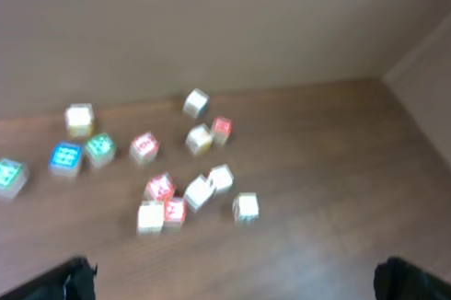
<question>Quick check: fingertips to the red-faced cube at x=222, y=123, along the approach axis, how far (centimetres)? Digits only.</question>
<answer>43</answer>
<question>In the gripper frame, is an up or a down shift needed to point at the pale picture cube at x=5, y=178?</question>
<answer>down</answer>
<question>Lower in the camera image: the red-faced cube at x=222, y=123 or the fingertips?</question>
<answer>The fingertips.</answer>
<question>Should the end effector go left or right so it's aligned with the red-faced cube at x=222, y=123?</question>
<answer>left</answer>
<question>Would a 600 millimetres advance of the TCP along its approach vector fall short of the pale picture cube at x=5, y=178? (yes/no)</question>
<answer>No.</answer>
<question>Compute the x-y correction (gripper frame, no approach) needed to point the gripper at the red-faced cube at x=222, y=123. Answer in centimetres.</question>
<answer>left: 3, down: 9</answer>
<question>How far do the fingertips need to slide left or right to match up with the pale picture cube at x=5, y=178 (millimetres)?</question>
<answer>left: 282</answer>
